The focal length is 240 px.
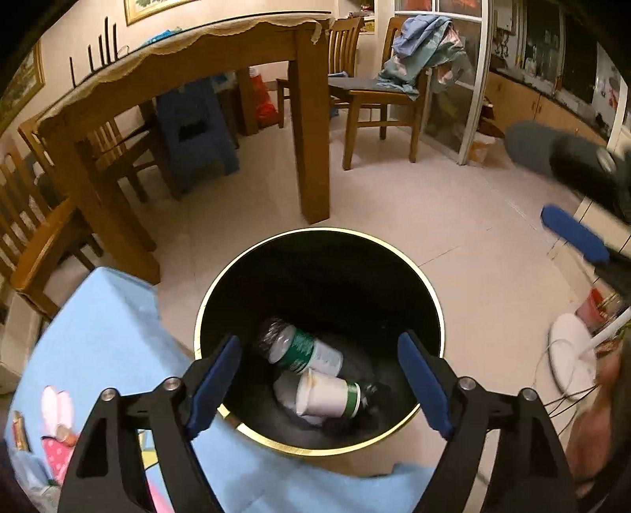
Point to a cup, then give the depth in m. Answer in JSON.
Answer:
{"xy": [327, 394], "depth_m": 0.271}

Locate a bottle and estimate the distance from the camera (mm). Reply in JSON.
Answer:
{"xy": [301, 351], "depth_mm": 311}

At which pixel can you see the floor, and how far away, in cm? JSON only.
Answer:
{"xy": [453, 221], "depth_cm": 92.4}

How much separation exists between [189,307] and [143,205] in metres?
0.91

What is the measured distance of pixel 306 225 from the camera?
0.93 m

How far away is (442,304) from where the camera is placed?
2.271 feet

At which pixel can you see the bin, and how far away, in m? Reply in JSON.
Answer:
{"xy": [430, 292], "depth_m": 0.216}

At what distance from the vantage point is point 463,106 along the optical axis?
1.03 metres

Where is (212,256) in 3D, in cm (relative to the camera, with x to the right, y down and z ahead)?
(-39.9, -6.3, 86.0)

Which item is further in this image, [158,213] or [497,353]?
[158,213]

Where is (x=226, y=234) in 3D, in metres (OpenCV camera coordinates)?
(-0.366, -0.153, 0.924)

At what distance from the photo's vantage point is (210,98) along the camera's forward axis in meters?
0.87

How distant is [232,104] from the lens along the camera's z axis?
54.30 inches

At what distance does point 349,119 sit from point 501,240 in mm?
894

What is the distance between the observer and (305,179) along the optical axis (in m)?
0.76

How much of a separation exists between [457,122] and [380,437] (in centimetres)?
171.2

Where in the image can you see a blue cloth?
(107, 331)

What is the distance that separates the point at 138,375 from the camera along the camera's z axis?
0.15 meters

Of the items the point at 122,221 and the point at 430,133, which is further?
the point at 430,133

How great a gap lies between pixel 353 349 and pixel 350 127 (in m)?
1.02

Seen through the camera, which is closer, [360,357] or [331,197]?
[360,357]

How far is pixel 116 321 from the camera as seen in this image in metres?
0.18
